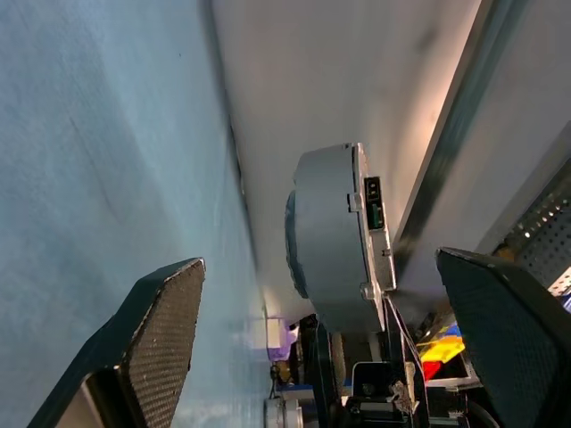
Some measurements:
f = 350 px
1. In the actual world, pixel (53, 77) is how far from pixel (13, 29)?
1.9 centimetres.
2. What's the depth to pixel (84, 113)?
13.9 centimetres.
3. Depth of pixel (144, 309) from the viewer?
6.9 centimetres.
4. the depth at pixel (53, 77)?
12.1 centimetres.
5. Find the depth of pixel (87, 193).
13.6 centimetres.
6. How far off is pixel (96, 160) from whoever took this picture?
14.5 centimetres.
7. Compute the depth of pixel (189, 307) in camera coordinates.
9.4 centimetres.
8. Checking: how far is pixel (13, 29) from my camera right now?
10.4 centimetres.
